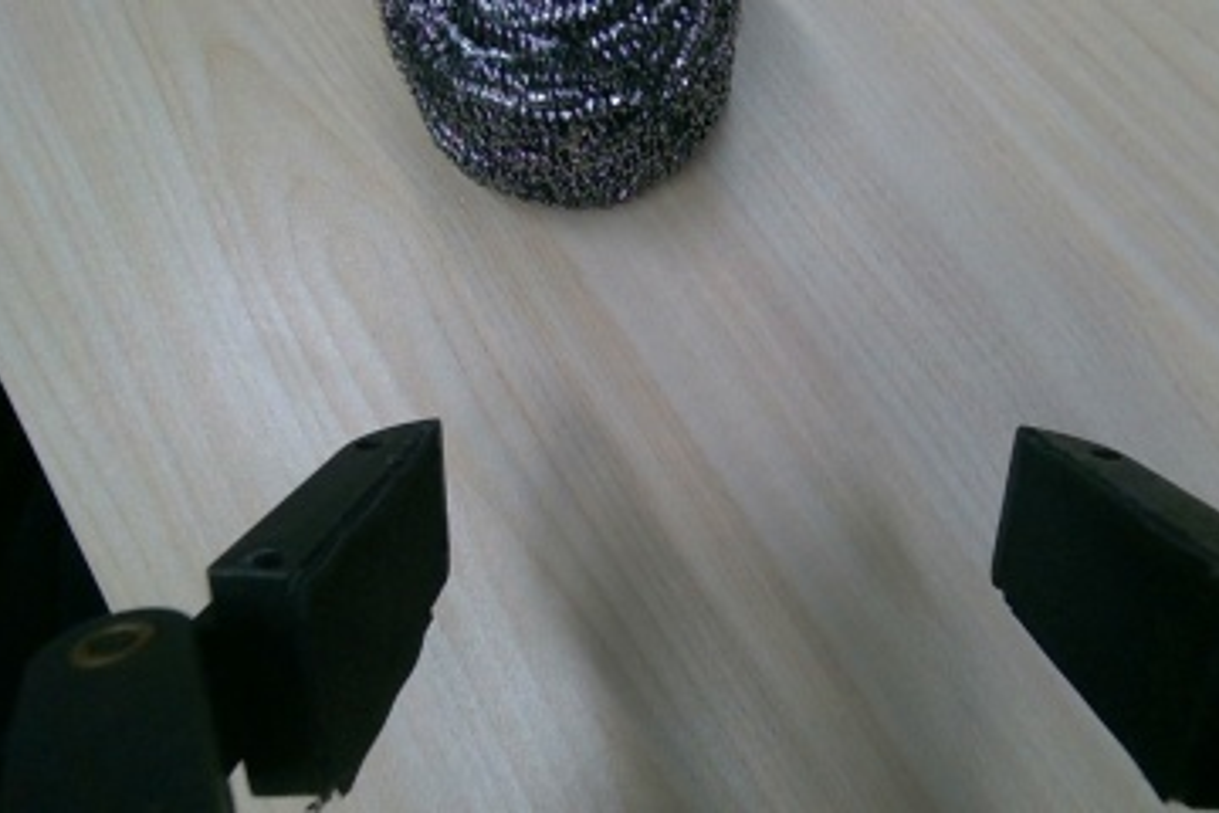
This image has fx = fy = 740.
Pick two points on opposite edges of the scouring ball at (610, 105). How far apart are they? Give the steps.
True span ≈ 5.0 cm
Edge pixels: (418, 105), (726, 105)
Span in pixels = 726 − 418 = 308 px
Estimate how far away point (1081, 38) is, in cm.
13.6
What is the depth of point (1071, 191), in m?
0.131
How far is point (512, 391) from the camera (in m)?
0.134
